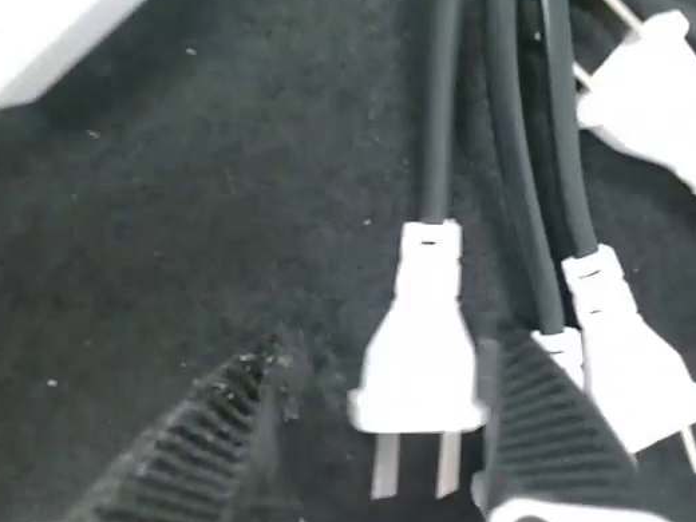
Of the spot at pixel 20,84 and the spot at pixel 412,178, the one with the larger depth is the spot at pixel 412,178.
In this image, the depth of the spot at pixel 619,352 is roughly 11.4cm.
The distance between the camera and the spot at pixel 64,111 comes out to 10.8cm.
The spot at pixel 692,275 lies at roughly 12.4cm from the camera.
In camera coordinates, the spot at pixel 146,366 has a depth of 11.8cm.
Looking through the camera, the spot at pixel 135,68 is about 10.7cm away.
